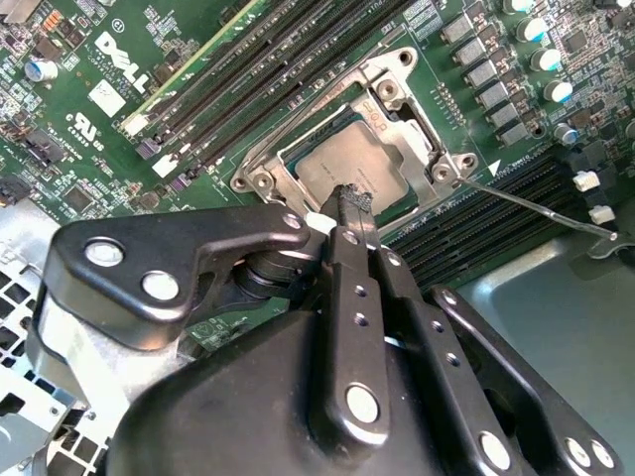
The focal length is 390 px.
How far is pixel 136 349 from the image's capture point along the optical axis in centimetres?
6.9

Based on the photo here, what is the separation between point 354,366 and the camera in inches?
2.75

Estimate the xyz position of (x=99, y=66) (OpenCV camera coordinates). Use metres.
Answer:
(-0.095, -0.074, 0.169)

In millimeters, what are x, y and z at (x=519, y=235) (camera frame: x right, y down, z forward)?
(104, 0, 200)

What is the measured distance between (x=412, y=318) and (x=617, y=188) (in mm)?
161

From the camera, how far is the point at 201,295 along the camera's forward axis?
0.096 m

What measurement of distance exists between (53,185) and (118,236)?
15.9cm

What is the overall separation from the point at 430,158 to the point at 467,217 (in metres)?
0.039

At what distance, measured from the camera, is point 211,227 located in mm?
93

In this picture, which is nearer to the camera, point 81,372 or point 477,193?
point 81,372

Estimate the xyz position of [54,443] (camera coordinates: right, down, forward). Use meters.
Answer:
(-0.139, 0.110, 0.206)

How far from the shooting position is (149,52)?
166 mm

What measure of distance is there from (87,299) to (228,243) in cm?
3.3

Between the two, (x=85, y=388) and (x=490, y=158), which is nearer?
(x=85, y=388)

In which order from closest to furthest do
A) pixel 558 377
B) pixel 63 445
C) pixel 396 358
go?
1. pixel 396 358
2. pixel 558 377
3. pixel 63 445

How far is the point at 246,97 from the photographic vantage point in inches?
6.68

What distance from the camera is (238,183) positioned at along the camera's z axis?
0.639 feet

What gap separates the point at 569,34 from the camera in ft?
0.514

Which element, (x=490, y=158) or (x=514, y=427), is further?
(x=490, y=158)

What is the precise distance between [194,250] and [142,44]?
0.127 meters

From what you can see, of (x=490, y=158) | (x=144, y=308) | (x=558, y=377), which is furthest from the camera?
(x=490, y=158)

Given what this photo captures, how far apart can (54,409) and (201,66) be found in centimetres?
16.0

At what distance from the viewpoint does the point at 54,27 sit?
0.162 m
